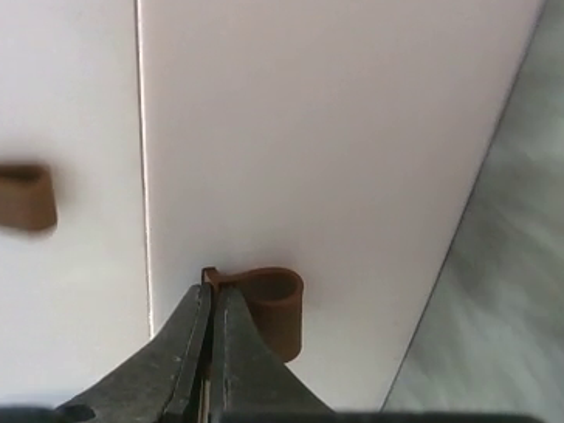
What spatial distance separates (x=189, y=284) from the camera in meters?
0.154

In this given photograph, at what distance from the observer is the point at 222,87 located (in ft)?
0.394

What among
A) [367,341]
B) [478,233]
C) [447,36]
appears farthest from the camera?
[367,341]

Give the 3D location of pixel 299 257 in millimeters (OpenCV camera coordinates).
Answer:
(4, 12, 155)

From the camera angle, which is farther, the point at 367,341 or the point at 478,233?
the point at 367,341

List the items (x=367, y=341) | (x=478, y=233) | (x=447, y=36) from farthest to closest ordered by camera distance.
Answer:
(x=367, y=341)
(x=478, y=233)
(x=447, y=36)

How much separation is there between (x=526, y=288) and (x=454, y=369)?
0.040 meters

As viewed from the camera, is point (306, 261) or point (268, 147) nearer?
point (268, 147)

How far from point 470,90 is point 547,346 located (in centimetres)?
5.3

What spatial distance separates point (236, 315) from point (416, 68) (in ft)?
0.200

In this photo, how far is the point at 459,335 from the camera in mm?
152

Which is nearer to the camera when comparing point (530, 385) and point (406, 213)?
point (530, 385)

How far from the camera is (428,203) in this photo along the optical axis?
15.0 cm

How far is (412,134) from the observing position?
5.34 inches

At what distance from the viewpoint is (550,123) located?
0.380 ft

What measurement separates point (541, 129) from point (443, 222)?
4.1 cm

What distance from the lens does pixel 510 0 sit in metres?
0.118

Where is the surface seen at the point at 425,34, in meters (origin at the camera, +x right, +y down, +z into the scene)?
(0.028, -0.034, 0.120)

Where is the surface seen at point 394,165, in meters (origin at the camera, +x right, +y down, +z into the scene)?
(0.025, -0.010, 0.141)

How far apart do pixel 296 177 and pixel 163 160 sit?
3.0 cm

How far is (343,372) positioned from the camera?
0.196 meters

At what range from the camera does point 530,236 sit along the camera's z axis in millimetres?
123

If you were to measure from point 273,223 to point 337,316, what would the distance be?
4.4 centimetres
